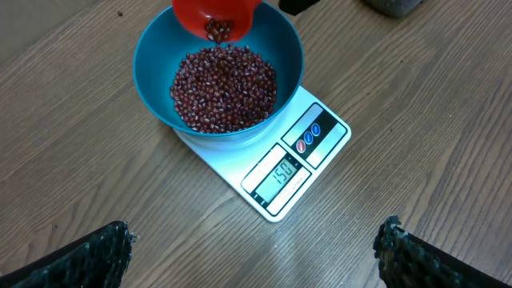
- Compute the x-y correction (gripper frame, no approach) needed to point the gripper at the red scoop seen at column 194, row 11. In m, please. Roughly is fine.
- Left by 0.05 m; up by 0.08 m
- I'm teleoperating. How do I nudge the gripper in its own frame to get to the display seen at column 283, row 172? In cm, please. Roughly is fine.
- Right by 3 cm; down by 9 cm; forward by 19 cm
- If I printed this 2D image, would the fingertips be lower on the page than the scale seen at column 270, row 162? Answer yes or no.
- Yes
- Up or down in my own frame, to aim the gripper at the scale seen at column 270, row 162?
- Down
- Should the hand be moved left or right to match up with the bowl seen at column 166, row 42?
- Left
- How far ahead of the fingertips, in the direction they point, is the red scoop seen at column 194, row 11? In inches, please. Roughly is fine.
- 7 in
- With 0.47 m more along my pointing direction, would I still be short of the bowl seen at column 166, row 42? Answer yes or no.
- No
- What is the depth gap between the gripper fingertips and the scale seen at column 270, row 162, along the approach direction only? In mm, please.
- 193 mm
